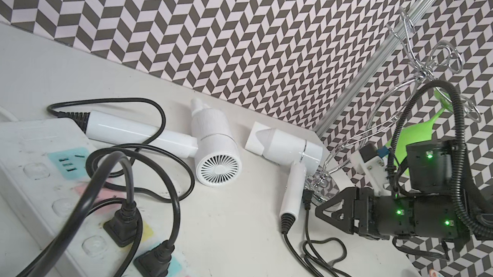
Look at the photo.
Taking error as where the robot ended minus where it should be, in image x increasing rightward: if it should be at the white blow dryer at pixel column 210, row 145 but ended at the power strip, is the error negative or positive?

Negative.

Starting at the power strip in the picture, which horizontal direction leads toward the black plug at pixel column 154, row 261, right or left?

Right.

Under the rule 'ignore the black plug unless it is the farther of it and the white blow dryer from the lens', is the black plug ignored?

Yes.

